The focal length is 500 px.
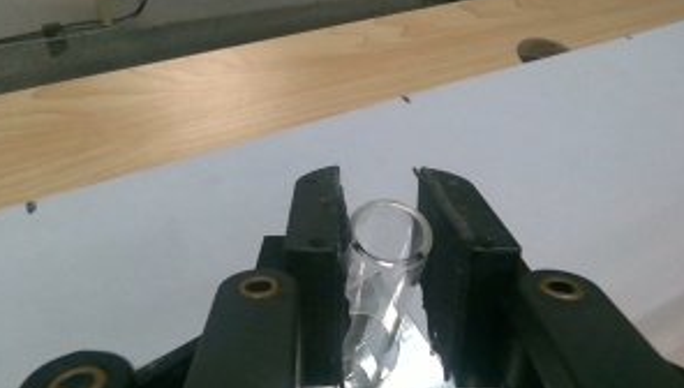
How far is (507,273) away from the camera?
78 mm

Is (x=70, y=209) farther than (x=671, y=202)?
No

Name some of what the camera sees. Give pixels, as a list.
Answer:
- clear test tube (387,273)

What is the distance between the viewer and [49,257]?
0.654 ft

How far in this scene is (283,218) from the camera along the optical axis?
22.8 cm

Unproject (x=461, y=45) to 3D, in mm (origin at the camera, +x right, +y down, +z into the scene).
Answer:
(88, -110, 375)

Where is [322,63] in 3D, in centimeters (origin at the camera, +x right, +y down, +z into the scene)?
(-1.4, -8.8, 33.8)

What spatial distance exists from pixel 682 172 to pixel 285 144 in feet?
0.74

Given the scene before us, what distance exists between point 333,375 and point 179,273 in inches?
5.37

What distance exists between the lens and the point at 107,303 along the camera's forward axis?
191mm

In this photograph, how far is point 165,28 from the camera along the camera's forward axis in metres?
1.43

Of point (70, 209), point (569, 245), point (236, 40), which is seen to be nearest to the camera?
point (70, 209)

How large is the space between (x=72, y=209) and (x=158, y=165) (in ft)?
0.19

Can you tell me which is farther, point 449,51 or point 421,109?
point 449,51

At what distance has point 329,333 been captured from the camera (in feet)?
0.27

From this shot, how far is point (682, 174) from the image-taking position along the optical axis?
0.29 meters

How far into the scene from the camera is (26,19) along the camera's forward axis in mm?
1410

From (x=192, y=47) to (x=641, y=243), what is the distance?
4.406 ft
